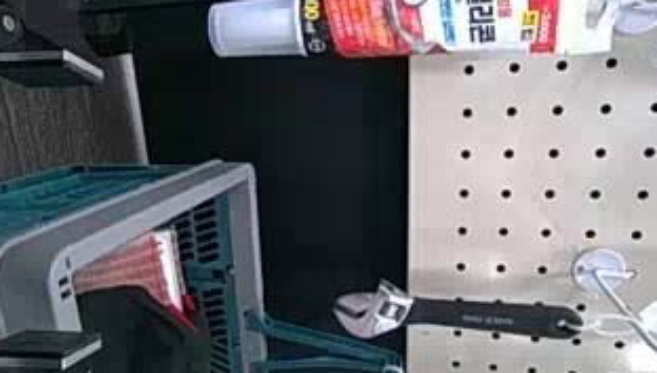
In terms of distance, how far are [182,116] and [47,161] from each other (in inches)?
5.50

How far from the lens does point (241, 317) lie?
36.5 centimetres

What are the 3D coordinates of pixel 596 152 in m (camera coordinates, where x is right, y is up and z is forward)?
(0.189, 0.024, 0.332)

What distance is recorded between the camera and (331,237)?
44.9 centimetres

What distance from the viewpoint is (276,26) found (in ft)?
0.852

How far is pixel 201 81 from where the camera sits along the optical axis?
0.441 metres

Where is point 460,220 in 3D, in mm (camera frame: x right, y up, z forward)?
(102, -27, 362)

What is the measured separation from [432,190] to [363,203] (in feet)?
0.285

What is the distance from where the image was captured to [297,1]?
25.7 centimetres

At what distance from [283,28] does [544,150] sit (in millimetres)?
204

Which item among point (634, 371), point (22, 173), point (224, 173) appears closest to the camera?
point (224, 173)

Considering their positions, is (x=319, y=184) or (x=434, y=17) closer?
(x=434, y=17)

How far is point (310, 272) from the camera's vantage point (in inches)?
18.28

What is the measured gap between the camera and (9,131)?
312mm

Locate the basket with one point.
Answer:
(226, 201)

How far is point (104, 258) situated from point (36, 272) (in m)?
0.175

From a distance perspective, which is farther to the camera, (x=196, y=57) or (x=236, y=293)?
(x=196, y=57)

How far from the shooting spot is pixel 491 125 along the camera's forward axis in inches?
13.32
